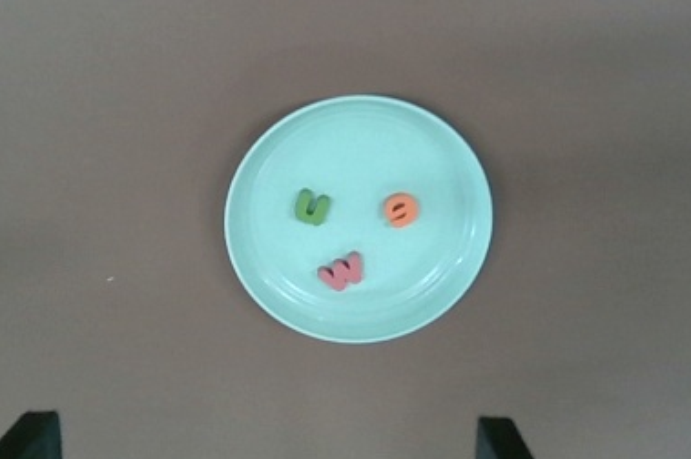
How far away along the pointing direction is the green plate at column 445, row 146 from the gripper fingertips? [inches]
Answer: It's 14.1 inches.
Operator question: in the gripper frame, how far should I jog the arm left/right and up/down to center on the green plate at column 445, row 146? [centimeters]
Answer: It's 10.5 centimeters to the right and 4.0 centimeters up.
